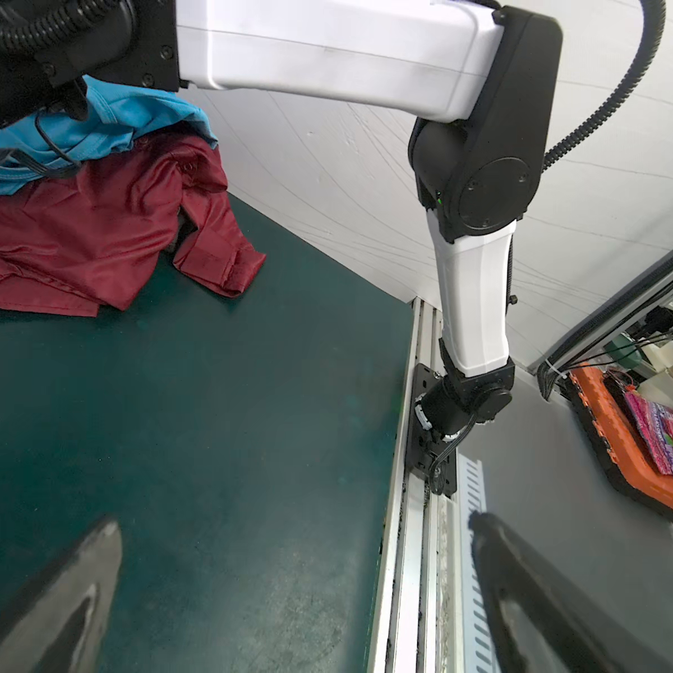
Input: Please report the left/right offset of the cloth at pixel x=56, y=248 from the gripper. Answer in cm.
Output: left: 25.6 centimetres
Input: Say how far the tool tip is from the bright blue garment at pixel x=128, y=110. Answer in cm.
Output: 44.2 centimetres
Input: Distance the end effector must still advance to draw even with the cloth at pixel x=56, y=248? Answer in cm.
Output: 34.6 centimetres
